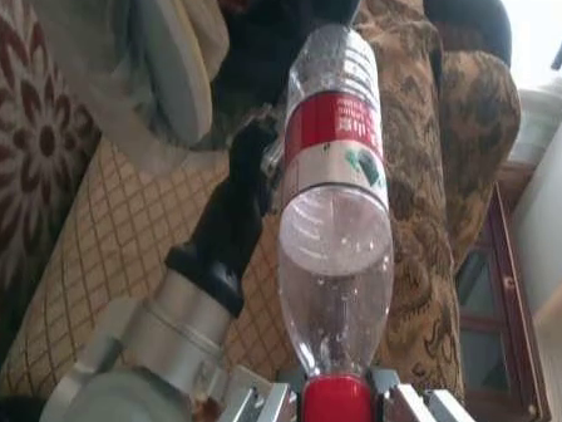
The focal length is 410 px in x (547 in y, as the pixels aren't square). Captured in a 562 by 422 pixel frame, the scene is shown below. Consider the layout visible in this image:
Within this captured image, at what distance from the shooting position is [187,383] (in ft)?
1.075

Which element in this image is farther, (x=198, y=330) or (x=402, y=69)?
(x=402, y=69)

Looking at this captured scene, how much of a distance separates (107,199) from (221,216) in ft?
1.283

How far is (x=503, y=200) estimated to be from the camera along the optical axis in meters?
3.391

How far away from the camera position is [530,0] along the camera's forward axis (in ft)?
9.139

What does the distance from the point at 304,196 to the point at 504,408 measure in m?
2.647

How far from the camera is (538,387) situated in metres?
2.309

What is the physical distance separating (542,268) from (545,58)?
1.200 meters

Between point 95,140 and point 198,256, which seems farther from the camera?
point 95,140

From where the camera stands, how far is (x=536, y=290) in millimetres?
2861

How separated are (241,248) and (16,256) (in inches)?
16.97

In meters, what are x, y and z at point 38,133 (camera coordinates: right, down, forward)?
(-0.369, -0.087, 0.659)

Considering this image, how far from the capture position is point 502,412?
7.547 ft

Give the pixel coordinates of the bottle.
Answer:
(331, 216)

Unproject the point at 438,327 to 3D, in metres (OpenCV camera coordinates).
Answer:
(0.193, 0.107, 0.481)

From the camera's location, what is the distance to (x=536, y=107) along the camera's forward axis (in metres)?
2.983

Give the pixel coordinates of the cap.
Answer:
(331,400)

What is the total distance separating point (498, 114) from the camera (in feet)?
2.913

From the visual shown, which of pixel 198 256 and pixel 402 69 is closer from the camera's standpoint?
pixel 198 256
